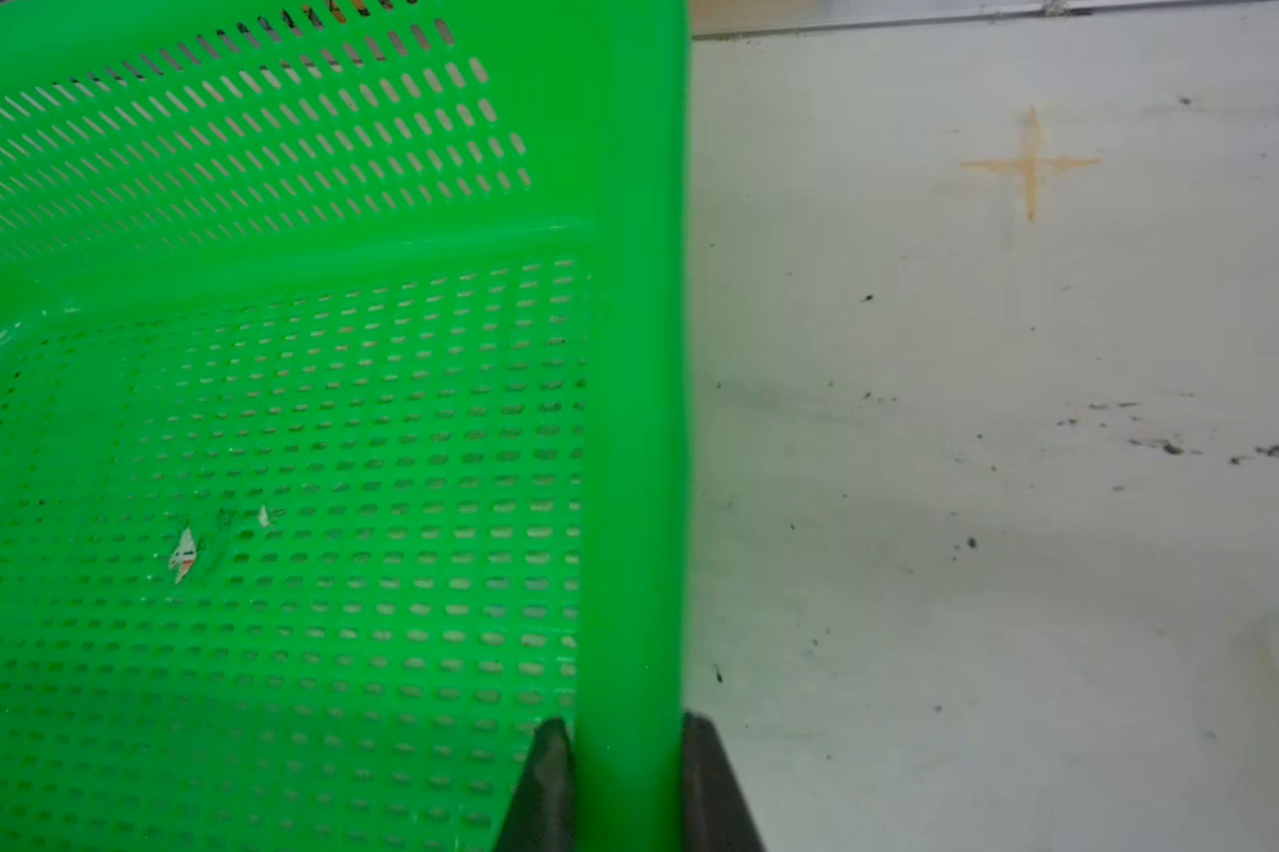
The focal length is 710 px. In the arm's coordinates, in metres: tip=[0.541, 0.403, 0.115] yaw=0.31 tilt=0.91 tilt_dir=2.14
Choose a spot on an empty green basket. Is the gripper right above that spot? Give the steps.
Empty green basket: at (653, 230)
Where the gripper would land: (619, 759)
Gap right in the picture ~ 0.010 m
Gap up in the picture ~ 0.066 m
Picture right, in the arm's axes = (cos(yaw), sin(yaw)) = (cos(0.31), sin(0.31)) = (0.952, 0.305)
Picture up, in the arm's axes = (-sin(yaw), cos(yaw)) = (-0.305, 0.952)
Move = gap right * picture right + gap up * picture up = 0.010 * (0.952, 0.305) + 0.066 * (-0.305, 0.952) = (-0.011, 0.066) m
New position = tip + move = (0.541, 0.403) + (-0.011, 0.066) = (0.530, 0.469) m
Length of the move = sqrt((-0.011)**2 + 0.066**2) = 0.067 m
Lined up (within 0.02 m)? 0.067 >= 0.02, so no
